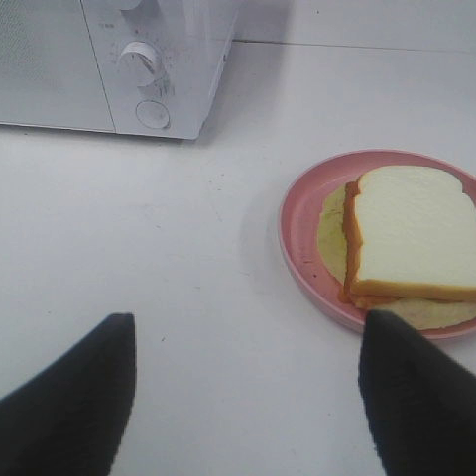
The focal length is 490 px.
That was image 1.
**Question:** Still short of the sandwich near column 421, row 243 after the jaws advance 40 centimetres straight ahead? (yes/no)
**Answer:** No

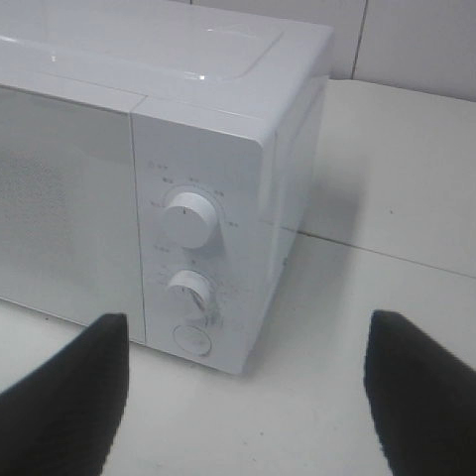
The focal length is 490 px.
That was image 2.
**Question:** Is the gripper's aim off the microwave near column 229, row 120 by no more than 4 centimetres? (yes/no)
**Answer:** Yes

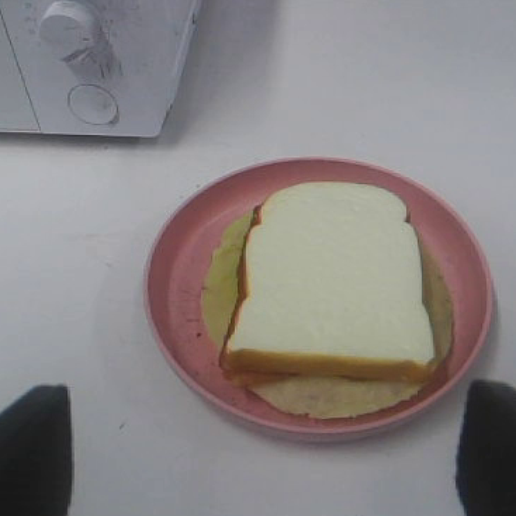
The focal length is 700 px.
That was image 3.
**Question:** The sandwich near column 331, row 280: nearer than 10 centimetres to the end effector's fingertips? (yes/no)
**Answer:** No

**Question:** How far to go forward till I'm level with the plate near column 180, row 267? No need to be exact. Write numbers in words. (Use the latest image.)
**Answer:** Thirty-two centimetres

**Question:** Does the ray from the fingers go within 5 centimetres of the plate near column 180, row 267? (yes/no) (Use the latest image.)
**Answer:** No

